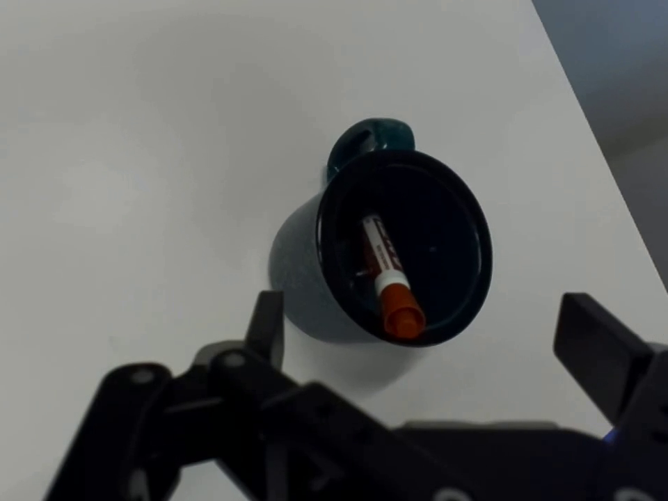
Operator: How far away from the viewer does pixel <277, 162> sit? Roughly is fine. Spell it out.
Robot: three hundred forty millimetres
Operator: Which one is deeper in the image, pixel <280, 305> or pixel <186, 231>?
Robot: pixel <186, 231>
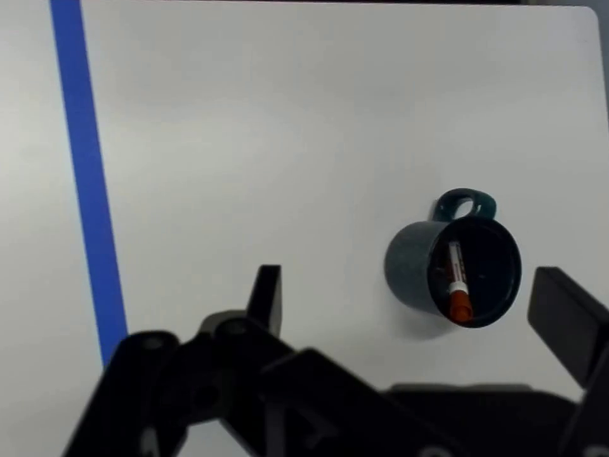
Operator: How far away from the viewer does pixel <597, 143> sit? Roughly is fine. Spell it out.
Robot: five hundred eighty-nine millimetres
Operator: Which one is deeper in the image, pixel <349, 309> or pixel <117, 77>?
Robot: pixel <349, 309>
